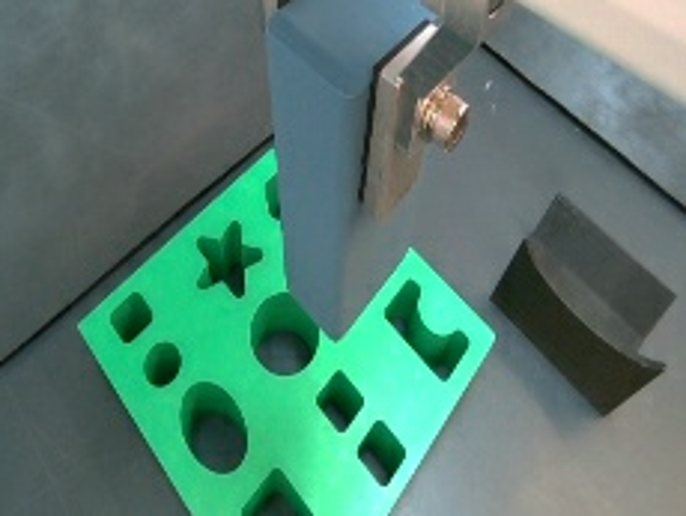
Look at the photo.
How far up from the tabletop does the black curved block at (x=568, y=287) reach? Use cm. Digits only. 6.5
